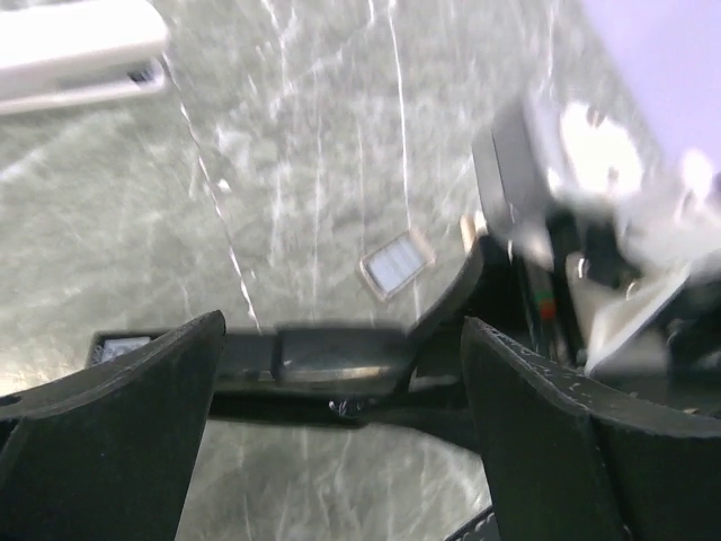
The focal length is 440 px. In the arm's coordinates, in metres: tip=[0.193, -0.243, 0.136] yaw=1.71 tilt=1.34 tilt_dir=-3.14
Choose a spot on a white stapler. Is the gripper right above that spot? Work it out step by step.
White stapler: at (91, 51)
Going straight down, the gripper lands at: (295, 352)
Gap right in the picture ~ -0.110 m
Gap up in the picture ~ 0.151 m
Picture right, in the arm's axes = (cos(yaw), sin(yaw)) = (cos(1.71), sin(1.71)) = (-0.139, 0.990)
Picture up, in the arm's axes = (-sin(yaw), cos(yaw)) = (-0.990, -0.139)
Move = gap right * picture right + gap up * picture up = -0.110 * (-0.139, 0.990) + 0.151 * (-0.990, -0.139) = (-0.134, -0.130) m
New position = tip + move = (0.193, -0.243) + (-0.134, -0.130) = (0.059, -0.373) m
Distance to move = sqrt((-0.134)**2 + (-0.130)**2) = 0.187 m
Lined up (within 0.02 m)? 0.187 >= 0.02, so no
